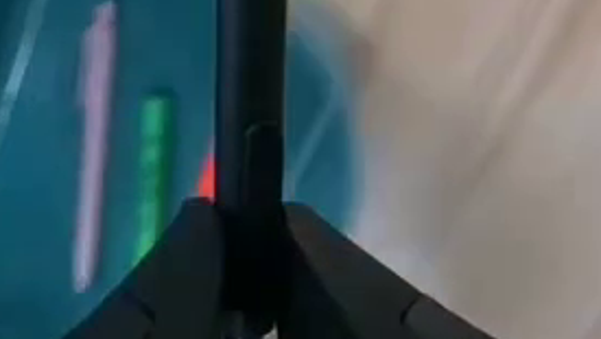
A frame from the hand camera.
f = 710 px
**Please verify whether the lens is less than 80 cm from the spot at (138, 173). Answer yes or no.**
yes

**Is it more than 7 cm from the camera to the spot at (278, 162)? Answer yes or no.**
yes

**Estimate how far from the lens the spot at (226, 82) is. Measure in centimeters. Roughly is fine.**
roughly 10 cm

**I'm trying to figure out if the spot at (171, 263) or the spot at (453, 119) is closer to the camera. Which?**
the spot at (171, 263)

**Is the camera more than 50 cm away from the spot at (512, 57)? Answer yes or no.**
no

